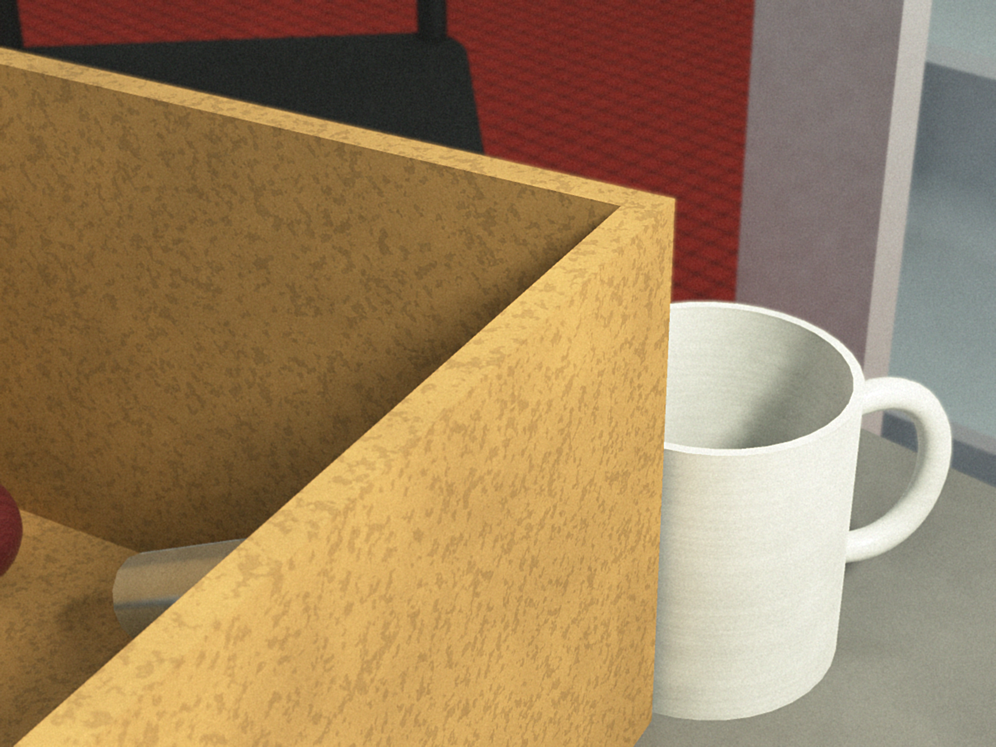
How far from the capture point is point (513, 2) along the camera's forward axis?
306.9cm

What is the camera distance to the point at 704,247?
2.292 meters

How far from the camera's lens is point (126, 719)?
0.954ft

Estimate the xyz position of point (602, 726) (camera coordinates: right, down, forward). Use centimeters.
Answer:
(2.9, 9.7, 49.8)

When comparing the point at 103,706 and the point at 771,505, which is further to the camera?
the point at 771,505

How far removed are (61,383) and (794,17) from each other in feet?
2.381

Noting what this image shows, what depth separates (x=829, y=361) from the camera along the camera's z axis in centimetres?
54.1

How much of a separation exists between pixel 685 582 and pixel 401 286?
0.379ft

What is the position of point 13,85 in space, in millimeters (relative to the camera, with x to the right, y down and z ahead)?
(-141, -84, 530)

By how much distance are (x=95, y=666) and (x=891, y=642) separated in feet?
0.805

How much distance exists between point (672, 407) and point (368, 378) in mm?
111

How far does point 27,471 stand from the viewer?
61.3cm

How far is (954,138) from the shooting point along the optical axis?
1.573 metres

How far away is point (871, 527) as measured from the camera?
22.46 inches

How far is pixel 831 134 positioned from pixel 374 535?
2.565ft

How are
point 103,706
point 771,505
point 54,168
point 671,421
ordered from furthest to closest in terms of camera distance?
point 671,421, point 54,168, point 771,505, point 103,706

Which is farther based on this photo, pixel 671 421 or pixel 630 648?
pixel 671 421

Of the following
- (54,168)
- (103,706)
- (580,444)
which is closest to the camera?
(103,706)

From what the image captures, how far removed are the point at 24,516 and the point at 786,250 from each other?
0.721m

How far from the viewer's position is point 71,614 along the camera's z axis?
1.890ft

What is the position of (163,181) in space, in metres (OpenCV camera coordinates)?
(-0.095, -0.055, 0.518)

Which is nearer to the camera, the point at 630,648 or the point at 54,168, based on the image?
the point at 630,648

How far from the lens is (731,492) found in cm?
49.4
